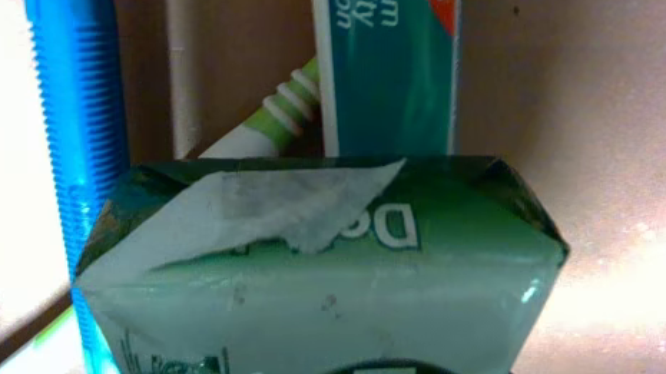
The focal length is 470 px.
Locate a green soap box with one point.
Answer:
[325, 301]

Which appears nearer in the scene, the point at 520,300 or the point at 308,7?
the point at 520,300

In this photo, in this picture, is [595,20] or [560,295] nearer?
[595,20]

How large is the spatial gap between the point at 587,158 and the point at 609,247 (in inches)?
0.90

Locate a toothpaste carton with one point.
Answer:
[384,50]

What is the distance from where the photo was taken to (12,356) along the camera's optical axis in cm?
10.4

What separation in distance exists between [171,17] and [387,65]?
41 mm

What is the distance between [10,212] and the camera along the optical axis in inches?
3.73

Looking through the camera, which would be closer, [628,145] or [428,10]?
[428,10]

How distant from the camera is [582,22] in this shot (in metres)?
0.085

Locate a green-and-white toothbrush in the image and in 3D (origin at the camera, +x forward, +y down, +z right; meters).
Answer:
(272, 119), at (0.083, -0.012, -0.011)

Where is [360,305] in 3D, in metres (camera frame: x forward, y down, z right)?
(0.055, 0.014, 0.003)

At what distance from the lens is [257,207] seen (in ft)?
0.194

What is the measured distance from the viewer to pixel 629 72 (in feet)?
0.291

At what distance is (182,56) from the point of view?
84mm

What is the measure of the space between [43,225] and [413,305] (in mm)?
82

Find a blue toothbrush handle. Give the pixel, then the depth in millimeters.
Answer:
(75, 145), 74 millimeters

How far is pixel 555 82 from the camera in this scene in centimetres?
8.9

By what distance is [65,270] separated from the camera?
100 mm

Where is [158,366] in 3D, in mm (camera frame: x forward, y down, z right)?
(57, 22, -22)

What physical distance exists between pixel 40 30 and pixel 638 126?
10.7 centimetres
